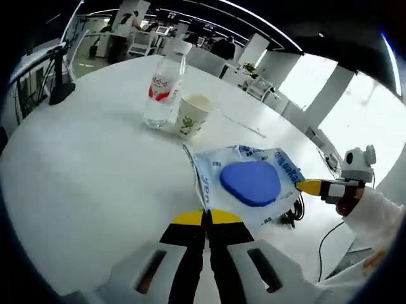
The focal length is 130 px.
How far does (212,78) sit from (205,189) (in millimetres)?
834

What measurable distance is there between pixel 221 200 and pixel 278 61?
5.87 meters

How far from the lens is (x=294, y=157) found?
52.1cm

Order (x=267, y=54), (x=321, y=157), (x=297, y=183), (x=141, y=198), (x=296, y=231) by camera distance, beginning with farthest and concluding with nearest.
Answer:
1. (x=267, y=54)
2. (x=321, y=157)
3. (x=296, y=231)
4. (x=297, y=183)
5. (x=141, y=198)

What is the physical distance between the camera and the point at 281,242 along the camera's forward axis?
0.636 ft

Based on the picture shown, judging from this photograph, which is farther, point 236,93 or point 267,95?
point 267,95

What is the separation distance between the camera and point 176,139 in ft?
0.88

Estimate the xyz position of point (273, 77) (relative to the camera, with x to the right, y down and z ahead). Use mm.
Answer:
(2463, -2744, 3990)

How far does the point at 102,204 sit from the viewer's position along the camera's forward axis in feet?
0.41

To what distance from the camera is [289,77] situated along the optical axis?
3244mm

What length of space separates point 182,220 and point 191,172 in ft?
0.47

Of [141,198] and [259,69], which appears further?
[259,69]

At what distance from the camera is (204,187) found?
13.4 cm

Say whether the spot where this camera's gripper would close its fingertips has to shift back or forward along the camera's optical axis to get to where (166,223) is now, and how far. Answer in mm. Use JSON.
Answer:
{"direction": "forward", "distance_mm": 29}

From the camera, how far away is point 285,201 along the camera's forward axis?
0.17m

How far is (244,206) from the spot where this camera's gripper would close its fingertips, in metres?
0.05

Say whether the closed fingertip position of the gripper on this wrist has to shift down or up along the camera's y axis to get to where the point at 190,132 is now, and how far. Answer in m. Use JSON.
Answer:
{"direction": "up", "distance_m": 0.085}

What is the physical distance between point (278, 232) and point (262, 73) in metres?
6.08

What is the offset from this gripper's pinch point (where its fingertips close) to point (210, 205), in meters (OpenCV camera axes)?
(0.006, 0.005, 0.004)

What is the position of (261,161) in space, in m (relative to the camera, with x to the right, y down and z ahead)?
(0.094, 0.018, 0.217)

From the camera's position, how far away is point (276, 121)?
0.76m

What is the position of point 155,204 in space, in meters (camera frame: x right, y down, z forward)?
(-0.071, 0.074, 0.165)

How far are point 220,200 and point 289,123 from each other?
1179mm

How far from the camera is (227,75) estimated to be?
2693 millimetres

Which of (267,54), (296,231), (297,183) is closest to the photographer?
(297,183)

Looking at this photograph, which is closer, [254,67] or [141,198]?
[141,198]

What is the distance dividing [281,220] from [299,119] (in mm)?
1473
